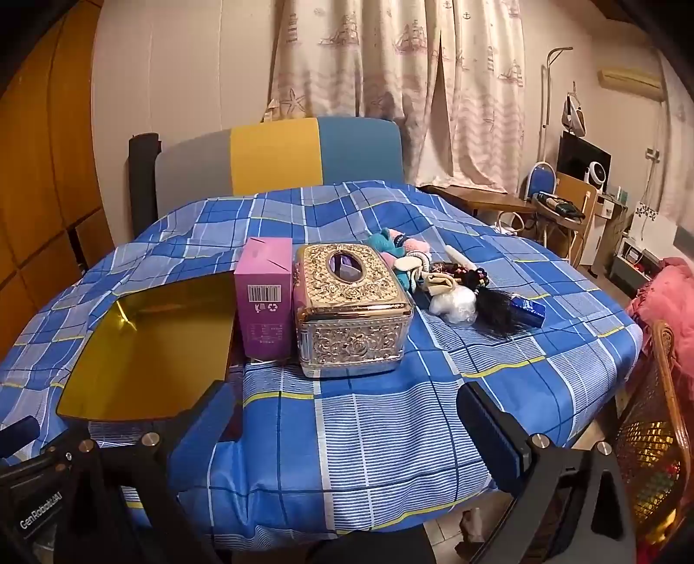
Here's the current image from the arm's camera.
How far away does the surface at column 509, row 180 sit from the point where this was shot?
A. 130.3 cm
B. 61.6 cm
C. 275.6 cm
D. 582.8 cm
A
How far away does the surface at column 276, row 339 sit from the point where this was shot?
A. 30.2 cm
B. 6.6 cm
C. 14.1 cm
A
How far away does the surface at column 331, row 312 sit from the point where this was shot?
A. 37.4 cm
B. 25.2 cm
B
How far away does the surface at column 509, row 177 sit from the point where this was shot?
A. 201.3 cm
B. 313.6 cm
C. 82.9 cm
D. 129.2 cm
D
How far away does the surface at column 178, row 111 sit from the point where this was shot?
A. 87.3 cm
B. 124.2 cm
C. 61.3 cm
A
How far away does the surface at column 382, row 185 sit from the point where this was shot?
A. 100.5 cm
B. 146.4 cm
A
